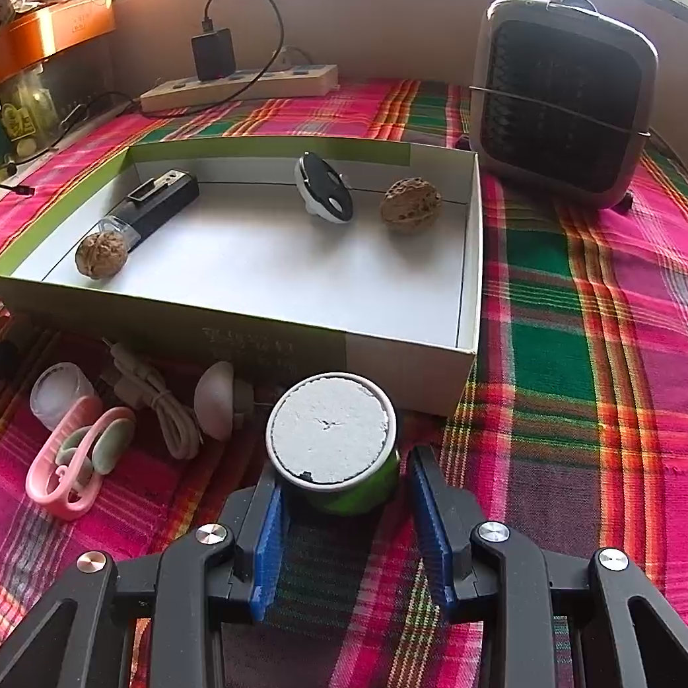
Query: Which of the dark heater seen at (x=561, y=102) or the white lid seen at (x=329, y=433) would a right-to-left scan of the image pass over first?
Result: The dark heater.
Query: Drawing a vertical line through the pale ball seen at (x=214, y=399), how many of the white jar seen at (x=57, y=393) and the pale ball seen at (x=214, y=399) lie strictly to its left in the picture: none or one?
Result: One.
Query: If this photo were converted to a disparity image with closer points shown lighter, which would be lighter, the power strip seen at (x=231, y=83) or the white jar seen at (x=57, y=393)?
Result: The white jar.
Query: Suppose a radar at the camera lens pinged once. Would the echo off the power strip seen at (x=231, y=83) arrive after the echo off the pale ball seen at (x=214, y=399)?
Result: Yes.
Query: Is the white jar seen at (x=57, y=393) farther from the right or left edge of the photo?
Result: Right.
